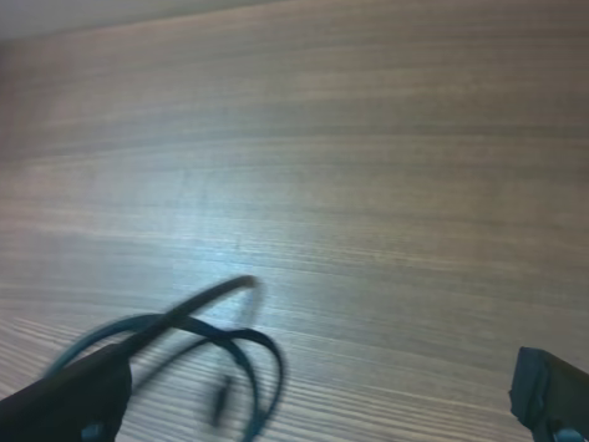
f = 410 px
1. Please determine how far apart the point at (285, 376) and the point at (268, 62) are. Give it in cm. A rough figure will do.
41 centimeters.
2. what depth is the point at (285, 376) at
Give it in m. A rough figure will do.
0.41 meters.
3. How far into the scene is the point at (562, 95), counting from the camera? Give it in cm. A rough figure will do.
40 centimeters.
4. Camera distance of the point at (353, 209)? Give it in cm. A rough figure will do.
44 centimeters.
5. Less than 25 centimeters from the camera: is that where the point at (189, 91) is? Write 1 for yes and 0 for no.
0
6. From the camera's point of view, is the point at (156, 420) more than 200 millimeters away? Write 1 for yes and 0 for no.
1
